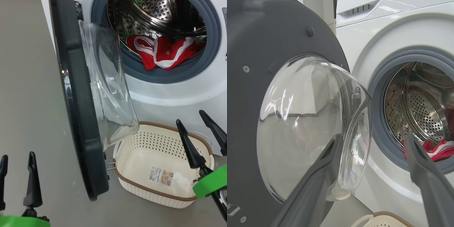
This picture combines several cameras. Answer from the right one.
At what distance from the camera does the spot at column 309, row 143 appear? 254 mm
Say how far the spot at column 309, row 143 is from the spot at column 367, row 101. 184 mm
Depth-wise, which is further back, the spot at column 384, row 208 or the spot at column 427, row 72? the spot at column 427, row 72
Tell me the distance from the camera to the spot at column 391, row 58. 405 mm
